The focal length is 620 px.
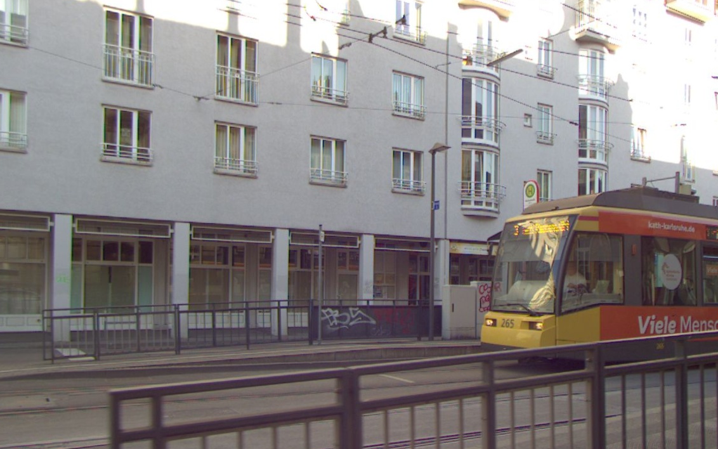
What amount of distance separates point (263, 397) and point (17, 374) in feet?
22.1

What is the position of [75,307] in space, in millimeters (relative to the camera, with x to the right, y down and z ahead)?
(-9283, 2607, 20465)

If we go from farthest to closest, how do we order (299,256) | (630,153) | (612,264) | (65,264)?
1. (630,153)
2. (299,256)
3. (65,264)
4. (612,264)

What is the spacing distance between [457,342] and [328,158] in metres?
9.54

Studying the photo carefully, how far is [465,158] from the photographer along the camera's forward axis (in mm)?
26006

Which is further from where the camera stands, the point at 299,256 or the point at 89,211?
the point at 299,256

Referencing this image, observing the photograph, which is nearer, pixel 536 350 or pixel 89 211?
pixel 536 350

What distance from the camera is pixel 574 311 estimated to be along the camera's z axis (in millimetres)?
10999

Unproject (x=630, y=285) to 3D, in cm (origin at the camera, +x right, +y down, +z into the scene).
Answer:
(503, 107, 1139)

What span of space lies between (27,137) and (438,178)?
13.9 m

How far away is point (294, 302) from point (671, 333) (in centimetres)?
1515

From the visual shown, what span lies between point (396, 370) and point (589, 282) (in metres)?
4.13

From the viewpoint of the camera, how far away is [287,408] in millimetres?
8334

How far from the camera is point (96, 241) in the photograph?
68.5 ft

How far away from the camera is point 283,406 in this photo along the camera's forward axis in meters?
8.51

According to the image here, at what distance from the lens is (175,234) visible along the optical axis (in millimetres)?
19184

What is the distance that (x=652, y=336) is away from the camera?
11450mm

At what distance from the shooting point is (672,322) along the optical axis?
38.6ft

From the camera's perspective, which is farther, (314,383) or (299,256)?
(299,256)

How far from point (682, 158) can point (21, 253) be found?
99.8 feet

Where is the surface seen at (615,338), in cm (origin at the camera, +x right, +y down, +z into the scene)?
(466, 200, 1113)

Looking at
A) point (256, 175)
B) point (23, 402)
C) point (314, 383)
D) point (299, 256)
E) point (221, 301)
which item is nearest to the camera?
point (23, 402)

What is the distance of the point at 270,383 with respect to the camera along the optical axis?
1058 cm
